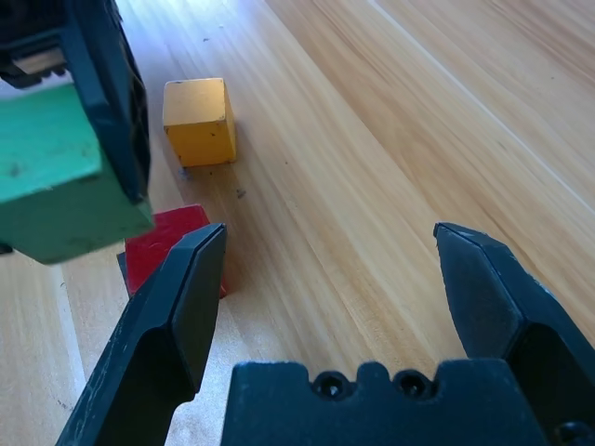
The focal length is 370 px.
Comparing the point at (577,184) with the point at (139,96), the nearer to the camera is the point at (139,96).
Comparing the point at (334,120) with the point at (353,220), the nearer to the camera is the point at (353,220).
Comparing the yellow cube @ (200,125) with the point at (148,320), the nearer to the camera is the point at (148,320).
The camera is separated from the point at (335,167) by 25.3 cm.
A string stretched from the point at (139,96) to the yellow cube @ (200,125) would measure 9.7 cm.
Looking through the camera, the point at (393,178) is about 24.6 cm away.
